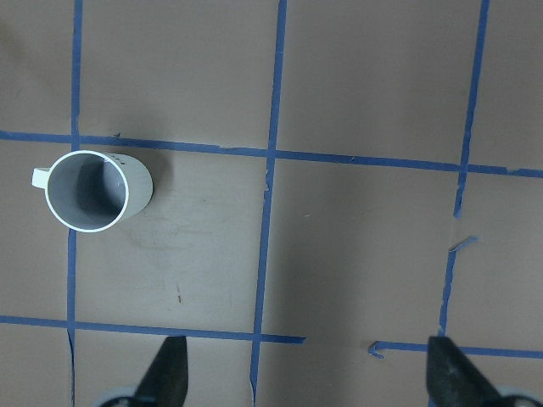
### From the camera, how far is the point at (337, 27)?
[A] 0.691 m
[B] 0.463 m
[B]

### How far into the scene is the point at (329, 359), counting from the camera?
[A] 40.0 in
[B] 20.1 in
[B]

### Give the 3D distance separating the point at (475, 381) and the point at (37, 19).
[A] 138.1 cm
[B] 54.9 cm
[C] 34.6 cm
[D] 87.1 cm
[B]

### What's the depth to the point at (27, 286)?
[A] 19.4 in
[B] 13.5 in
[A]

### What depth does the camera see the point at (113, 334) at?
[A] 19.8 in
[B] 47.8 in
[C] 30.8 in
[A]

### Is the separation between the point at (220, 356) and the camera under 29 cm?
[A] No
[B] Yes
[A]

